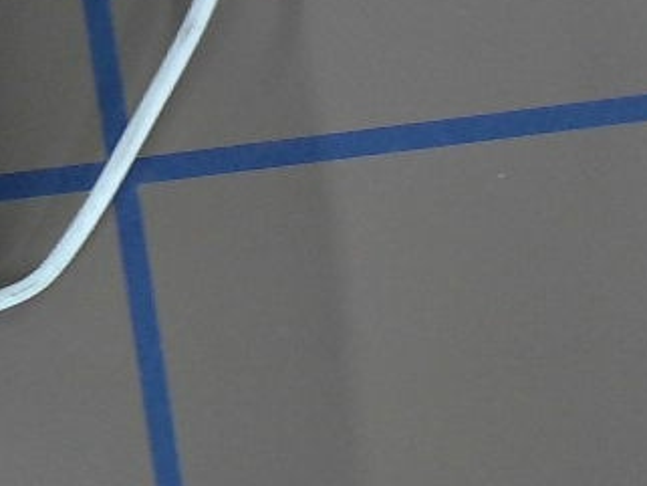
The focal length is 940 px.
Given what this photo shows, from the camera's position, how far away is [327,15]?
35.1 centimetres

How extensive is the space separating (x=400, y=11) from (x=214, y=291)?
0.408ft

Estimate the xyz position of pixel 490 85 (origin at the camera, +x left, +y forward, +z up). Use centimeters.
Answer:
(-6.2, 35.3, 5.8)

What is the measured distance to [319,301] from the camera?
0.348m

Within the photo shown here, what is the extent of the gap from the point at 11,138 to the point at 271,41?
0.101 meters

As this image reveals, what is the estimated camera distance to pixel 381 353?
13.71 inches

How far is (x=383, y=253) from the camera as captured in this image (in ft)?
1.146

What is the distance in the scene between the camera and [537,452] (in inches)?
13.79

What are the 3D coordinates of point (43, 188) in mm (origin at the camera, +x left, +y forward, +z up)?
(102, 341, 20)

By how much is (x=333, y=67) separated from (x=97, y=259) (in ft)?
0.367

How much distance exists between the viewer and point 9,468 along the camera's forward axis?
0.340 meters

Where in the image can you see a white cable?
(162, 73)

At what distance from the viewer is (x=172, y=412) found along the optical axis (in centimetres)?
34.4

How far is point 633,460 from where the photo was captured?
0.352m

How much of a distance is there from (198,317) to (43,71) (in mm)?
105
